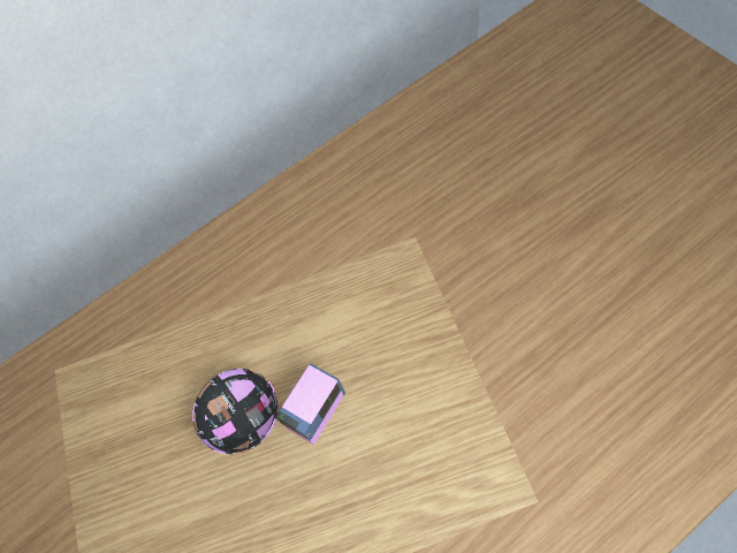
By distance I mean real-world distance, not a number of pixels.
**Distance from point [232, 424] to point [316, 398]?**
5 inches

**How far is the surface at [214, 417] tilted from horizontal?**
39°

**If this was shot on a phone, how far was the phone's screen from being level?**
27°

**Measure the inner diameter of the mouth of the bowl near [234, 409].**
4 inches

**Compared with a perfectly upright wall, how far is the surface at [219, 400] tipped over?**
50°

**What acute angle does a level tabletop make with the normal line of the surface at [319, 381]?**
90°

